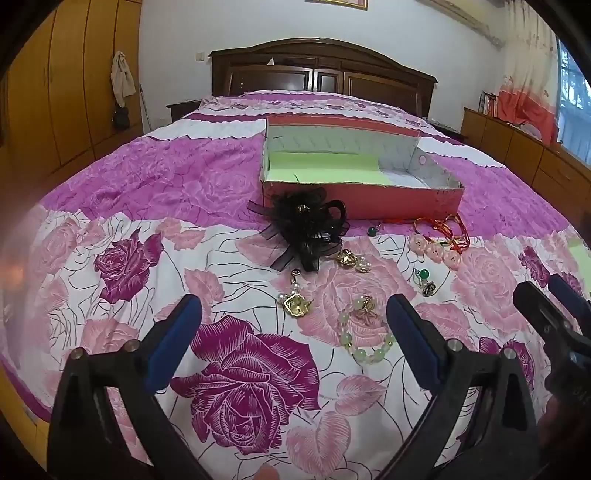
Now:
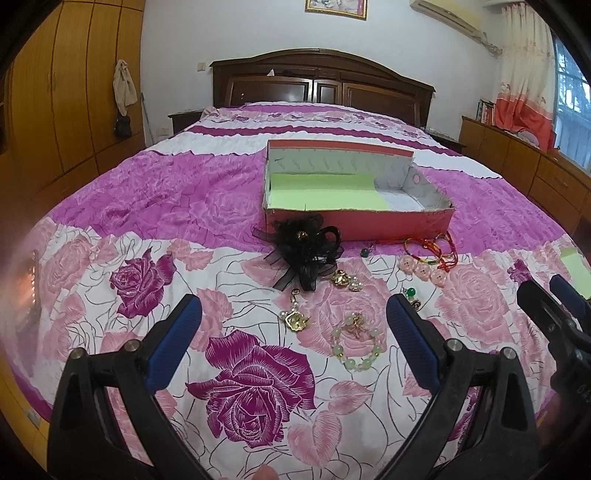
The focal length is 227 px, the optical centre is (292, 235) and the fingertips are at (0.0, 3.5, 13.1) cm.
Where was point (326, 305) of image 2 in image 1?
[331, 287]
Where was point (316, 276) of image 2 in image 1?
[319, 255]
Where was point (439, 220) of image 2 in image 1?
[449, 200]
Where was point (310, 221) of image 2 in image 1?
[312, 195]
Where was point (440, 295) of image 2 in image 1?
[455, 278]
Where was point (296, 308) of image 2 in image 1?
[297, 290]
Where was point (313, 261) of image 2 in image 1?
[316, 238]
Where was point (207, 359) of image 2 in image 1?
[192, 349]
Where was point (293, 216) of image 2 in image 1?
[293, 189]
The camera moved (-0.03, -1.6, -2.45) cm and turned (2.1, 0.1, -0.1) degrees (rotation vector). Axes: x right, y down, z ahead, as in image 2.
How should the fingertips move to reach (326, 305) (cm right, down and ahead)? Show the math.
Match in image 1: (331, 287)
Lens distortion: small
Without the rotation = (331, 287) rotated by (-2.1, -0.1, 0.1) degrees = (331, 296)
Parallax in y = 296 - 305 = -9 px, too small to triangulate
Depth by eye: about 20.2 cm
Right of the camera: about 3.2 cm
Down from the camera: about 6.5 cm
From the fingertips = (right, down, depth) - fingertips = (3.2, 6.5, 20.2) - (0.0, 3.5, 13.1) = (3.2, 3.0, 7.1) cm
If I closed now, would that point be between the fingertips? no
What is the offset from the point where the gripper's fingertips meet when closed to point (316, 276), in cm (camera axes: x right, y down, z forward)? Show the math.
Match in image 1: (319, 255)
Lens distortion: small
Without the rotation = (319, 255) rotated by (-2.1, -0.1, 0.1) degrees = (319, 263)
Parallax in y = 263 - 276 = -13 px
Pixels from centre = 263 - 235 = 28 px
Depth = (focal length * move down - pixels from centre * move ahead) / parallax = (227 * (-1.6) - 28 * (-2.45)) / (-13) = (-363.2 - (-68.6)) / (-13) = -294.6 / (-13) = 22.7 cm
Right of the camera: about 2.5 cm
Down from the camera: about 4.2 cm
From the fingertips = (right, down, depth) - fingertips = (2.5, 4.2, 22.7) - (0.0, 3.5, 13.1) = (2.5, 0.7, 9.6) cm
If I closed now, would that point be between the fingertips? no
